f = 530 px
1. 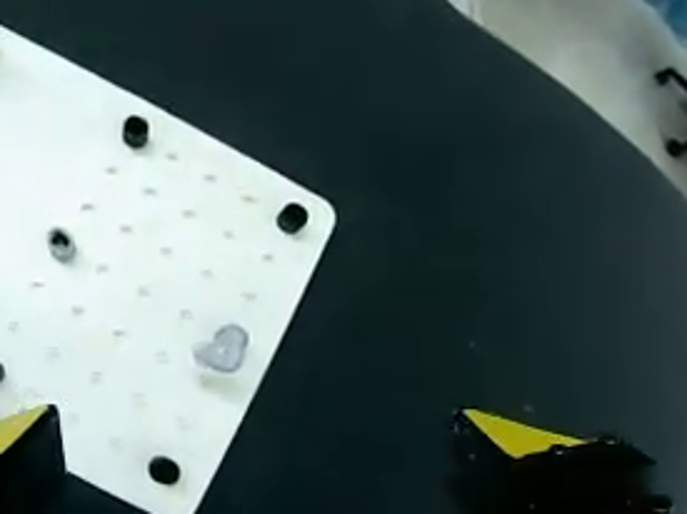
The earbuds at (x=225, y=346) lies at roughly 18 cm from the camera.
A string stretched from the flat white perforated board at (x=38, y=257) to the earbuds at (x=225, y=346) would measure 9 cm.
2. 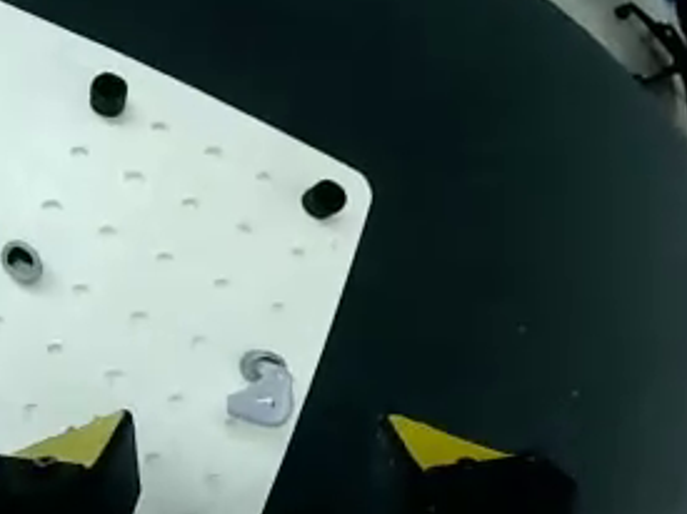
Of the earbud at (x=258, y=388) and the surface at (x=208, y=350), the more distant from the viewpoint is the surface at (x=208, y=350).
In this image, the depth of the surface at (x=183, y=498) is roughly 15 cm.
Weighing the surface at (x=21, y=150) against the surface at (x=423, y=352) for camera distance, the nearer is the surface at (x=21, y=150).
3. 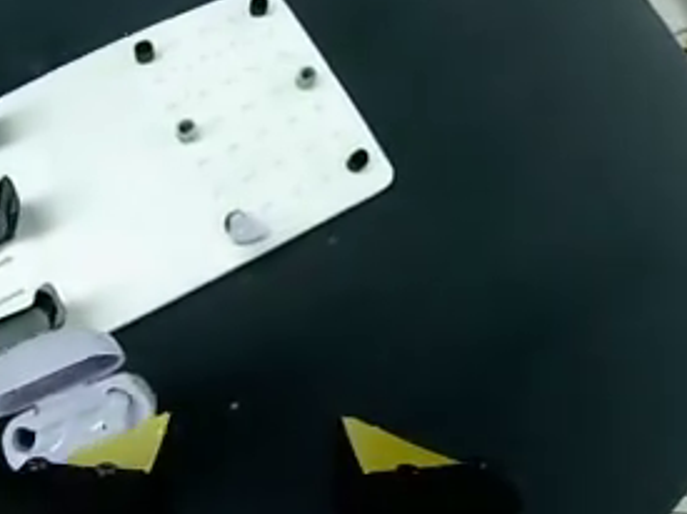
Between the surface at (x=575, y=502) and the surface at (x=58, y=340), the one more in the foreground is the surface at (x=58, y=340).
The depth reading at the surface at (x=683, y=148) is 41 cm.
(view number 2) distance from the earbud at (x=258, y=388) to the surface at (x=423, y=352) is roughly 9 cm
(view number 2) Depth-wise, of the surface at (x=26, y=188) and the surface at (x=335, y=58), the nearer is the surface at (x=26, y=188).
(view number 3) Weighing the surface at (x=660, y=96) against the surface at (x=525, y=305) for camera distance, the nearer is the surface at (x=525, y=305).
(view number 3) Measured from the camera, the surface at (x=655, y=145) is 40 cm away.
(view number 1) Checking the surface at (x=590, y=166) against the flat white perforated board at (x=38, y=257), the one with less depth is the flat white perforated board at (x=38, y=257).
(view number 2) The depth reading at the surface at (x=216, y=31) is 19 cm.
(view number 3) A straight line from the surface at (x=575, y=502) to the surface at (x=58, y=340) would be 35 cm long.
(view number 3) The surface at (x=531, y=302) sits 33 cm from the camera.
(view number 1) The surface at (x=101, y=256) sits 20 cm from the camera.
